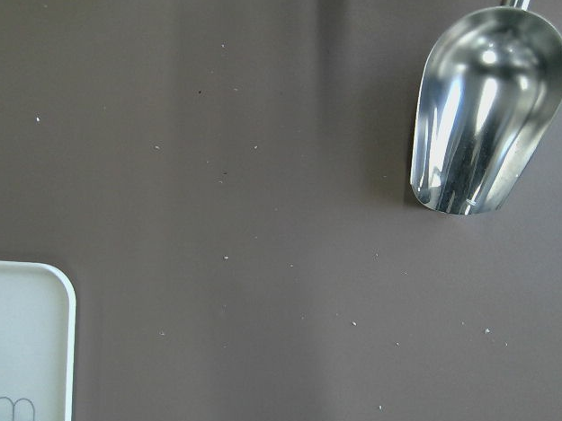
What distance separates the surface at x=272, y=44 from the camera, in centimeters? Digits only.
35.0
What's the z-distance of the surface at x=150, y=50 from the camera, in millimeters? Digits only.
361
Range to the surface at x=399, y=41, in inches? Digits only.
13.3
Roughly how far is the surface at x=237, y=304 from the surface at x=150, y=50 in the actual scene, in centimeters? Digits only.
23.2
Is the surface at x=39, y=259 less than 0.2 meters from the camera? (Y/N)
N
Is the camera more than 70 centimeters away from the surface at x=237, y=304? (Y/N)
N
